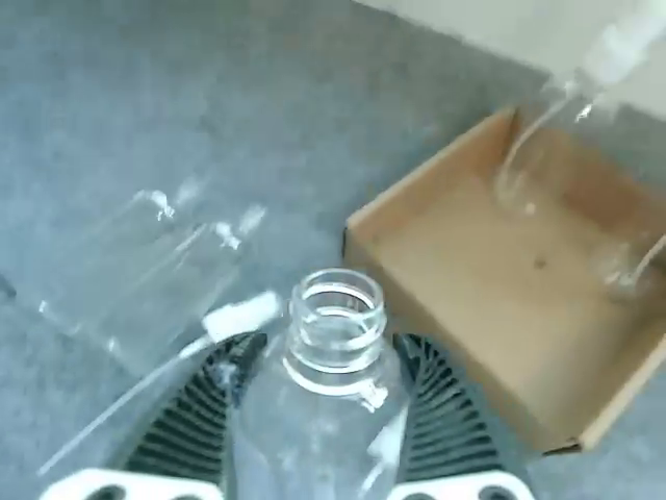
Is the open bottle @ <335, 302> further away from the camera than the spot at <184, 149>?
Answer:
Nope
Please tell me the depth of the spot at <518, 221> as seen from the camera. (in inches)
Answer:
12.0 inches
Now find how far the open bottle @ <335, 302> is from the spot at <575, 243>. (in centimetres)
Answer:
23.4 centimetres
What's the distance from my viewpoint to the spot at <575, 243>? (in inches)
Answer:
11.7 inches
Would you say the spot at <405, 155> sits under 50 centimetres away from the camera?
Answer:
Yep
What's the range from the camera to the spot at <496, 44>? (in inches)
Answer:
15.5 inches
